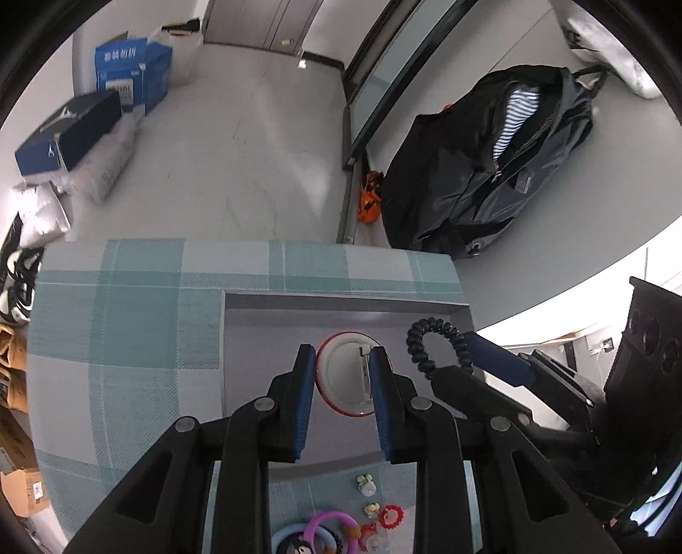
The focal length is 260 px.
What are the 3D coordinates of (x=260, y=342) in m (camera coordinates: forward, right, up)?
(0.175, -0.056, -0.036)

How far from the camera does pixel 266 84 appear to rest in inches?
42.52

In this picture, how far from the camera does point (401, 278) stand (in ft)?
0.850

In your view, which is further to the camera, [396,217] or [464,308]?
[396,217]

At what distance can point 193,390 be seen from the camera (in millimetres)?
147

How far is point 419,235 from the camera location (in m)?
0.421

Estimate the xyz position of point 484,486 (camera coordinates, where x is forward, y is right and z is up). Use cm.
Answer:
(4.5, 3.6, -4.9)

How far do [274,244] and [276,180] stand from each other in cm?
71.1

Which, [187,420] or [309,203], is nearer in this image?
[187,420]

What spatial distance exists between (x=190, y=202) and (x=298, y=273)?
0.649 m

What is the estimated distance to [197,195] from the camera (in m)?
0.671

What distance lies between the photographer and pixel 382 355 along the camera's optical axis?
0.344 feet

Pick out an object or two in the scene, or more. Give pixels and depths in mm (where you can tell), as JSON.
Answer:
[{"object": "grey tray", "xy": [341, 305], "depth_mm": 161}, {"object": "small round white box", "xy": [348, 379], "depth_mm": 113}, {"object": "black coil hair tie", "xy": [435, 343]}]

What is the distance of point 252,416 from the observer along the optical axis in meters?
0.069

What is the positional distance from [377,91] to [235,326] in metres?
1.091

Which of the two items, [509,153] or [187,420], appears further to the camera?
[509,153]

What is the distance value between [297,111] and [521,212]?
1.138 meters

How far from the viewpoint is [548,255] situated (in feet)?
1.050
